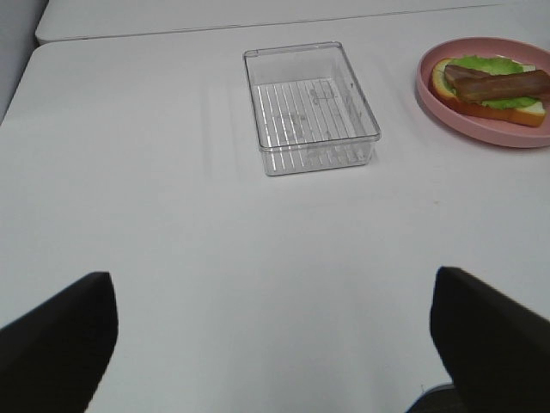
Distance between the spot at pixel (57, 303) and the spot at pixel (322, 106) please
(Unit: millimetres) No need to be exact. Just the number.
499

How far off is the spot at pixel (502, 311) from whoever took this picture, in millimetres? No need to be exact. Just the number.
91

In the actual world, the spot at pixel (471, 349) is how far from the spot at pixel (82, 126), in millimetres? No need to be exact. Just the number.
540

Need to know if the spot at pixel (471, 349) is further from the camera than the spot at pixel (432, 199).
No.

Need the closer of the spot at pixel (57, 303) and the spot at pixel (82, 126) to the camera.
spot at pixel (57, 303)

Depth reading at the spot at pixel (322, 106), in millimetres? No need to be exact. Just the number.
563

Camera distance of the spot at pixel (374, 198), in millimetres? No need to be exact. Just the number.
460

